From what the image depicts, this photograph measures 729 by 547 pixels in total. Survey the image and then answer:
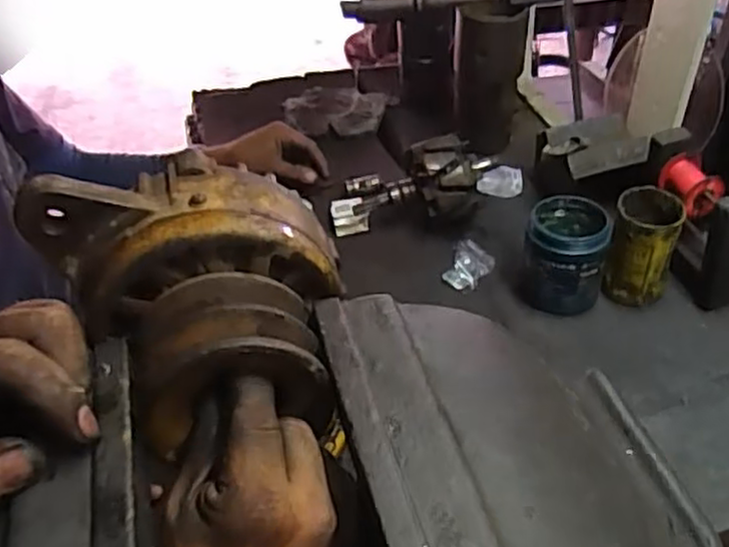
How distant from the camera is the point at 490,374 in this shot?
1.187ft

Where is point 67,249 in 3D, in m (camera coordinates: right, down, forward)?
(-0.146, -0.008, 0.374)

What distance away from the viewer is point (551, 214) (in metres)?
0.80

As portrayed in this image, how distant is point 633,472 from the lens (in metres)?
0.37

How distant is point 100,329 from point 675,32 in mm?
1000

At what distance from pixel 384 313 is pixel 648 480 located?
184 mm

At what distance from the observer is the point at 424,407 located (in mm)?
327

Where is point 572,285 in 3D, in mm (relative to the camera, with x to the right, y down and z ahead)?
(234, 14, 740)

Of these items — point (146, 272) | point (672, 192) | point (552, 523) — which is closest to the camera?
point (552, 523)

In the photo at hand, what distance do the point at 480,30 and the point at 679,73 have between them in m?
0.38

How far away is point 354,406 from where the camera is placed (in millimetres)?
323

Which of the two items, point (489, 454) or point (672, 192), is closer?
point (489, 454)

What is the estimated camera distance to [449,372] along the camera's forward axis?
0.35m

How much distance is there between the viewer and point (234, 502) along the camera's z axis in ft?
0.96

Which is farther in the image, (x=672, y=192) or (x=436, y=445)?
(x=672, y=192)

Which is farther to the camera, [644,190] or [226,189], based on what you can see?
[644,190]

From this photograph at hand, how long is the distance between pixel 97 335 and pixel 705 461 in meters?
0.38

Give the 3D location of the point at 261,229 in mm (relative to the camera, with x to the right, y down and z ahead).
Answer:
(-50, -20, 367)

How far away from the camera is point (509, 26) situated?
866 millimetres

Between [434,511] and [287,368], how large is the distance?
10.3cm

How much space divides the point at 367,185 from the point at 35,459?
0.74m

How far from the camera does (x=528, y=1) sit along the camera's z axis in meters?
0.87

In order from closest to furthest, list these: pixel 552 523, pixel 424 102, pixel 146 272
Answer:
pixel 552 523, pixel 146 272, pixel 424 102
